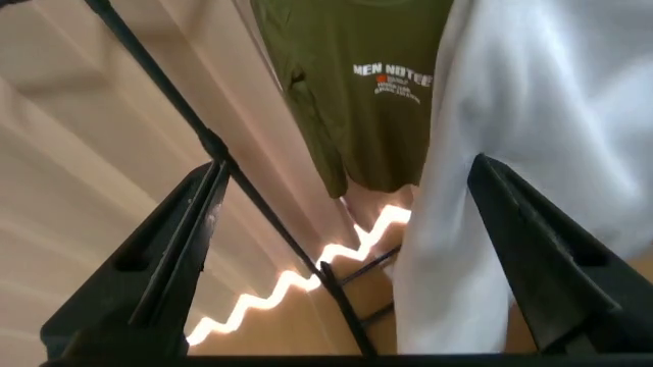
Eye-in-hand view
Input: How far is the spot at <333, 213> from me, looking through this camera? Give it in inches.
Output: 41.7
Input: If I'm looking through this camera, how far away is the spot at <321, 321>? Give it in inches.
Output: 44.4
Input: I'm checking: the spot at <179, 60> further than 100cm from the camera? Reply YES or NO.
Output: NO
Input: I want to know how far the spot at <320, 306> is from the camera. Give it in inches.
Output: 45.6
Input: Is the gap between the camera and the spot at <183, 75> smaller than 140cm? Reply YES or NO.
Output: YES
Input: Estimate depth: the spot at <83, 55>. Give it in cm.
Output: 52.0
